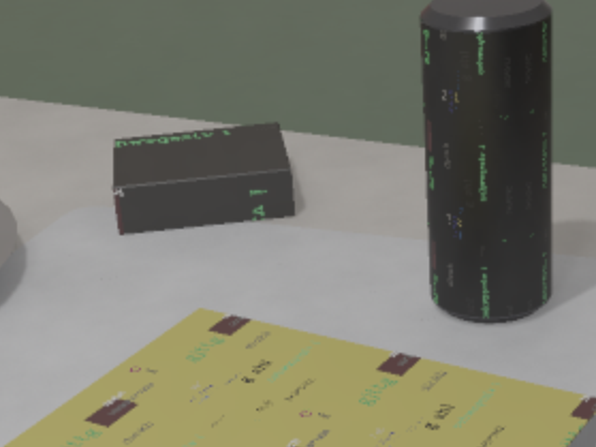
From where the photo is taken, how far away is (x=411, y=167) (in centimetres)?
81.9

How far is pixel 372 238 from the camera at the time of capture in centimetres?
73.6

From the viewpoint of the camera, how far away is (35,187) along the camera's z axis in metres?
0.83

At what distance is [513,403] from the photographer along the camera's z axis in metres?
0.52

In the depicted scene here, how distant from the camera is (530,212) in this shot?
62.5 cm

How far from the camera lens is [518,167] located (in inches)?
24.16

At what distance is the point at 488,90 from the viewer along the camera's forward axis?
0.60m

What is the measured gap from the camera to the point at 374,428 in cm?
51.5

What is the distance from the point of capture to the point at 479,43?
59.2 centimetres
